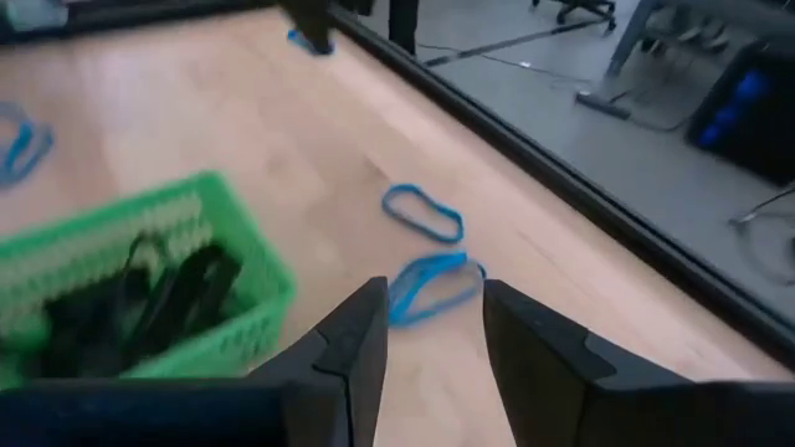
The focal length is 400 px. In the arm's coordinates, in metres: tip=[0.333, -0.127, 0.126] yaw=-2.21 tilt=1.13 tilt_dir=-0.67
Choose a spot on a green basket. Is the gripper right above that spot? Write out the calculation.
Green basket: pixel (56, 258)
Where the gripper would land: (407, 445)
Gap right in the image ≈ -0.192 m
Gap up in the image ≈ 0.076 m
Image right, in the arm's axes = (cos(yaw), sin(yaw)) = (cos(-2.21), sin(-2.21)) = (-0.597, -0.803)
Image up, in the arm's axes = (-sin(yaw), cos(yaw)) = (0.803, -0.597)
Move = gap right × image right + gap up × image up = -0.192 × (-0.597, -0.803) + 0.076 × (0.803, -0.597) = (0.176, 0.109) m
Goal = tip + move = (0.333, -0.127) + (0.176, 0.109) = (0.509, -0.018) m
Distance to move = √(0.176² + 0.109²) = 0.207 m
Lined up (within 0.02 m)? 0.207 ≥ 0.02, so no
